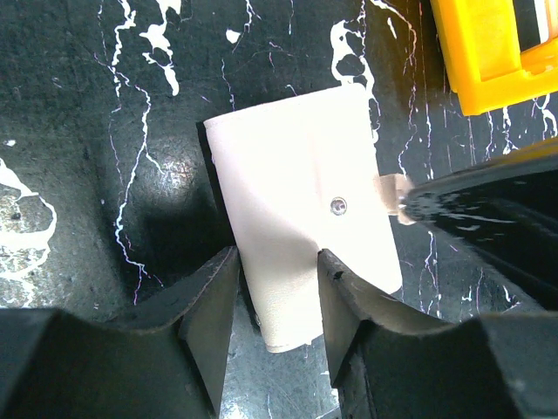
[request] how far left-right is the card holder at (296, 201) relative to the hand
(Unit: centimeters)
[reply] Right 1cm
